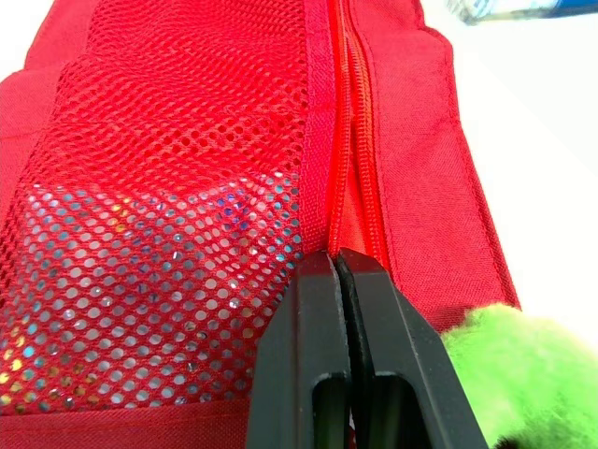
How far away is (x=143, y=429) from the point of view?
3.19 inches

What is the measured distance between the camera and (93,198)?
0.107 metres

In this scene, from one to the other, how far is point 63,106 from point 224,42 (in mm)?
60

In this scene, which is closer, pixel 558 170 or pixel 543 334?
pixel 543 334

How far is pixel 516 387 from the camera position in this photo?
0.238 ft

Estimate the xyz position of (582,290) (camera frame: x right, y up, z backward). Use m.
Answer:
(0.079, -0.018, -0.102)

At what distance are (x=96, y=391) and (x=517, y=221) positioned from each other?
12.4 cm

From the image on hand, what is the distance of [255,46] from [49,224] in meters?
0.087

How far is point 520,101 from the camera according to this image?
144 mm

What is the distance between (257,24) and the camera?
135 millimetres

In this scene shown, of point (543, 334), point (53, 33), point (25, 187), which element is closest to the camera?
point (543, 334)

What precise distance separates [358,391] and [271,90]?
0.093 m

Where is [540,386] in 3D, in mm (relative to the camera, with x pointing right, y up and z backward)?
(48, -32, -73)

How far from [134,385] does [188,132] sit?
7.3 centimetres

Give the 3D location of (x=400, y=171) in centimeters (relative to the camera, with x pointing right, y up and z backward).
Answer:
(3.1, 1.6, -11.3)

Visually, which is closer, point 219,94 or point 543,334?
point 543,334

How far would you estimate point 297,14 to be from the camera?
13.4cm

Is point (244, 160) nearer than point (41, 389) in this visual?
No

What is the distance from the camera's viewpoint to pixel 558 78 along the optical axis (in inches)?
6.03

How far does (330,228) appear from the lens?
3.84 inches

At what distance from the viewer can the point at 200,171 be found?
110 mm

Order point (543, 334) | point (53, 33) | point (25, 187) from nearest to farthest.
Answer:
point (543, 334) → point (25, 187) → point (53, 33)

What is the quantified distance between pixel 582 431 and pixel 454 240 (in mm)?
51
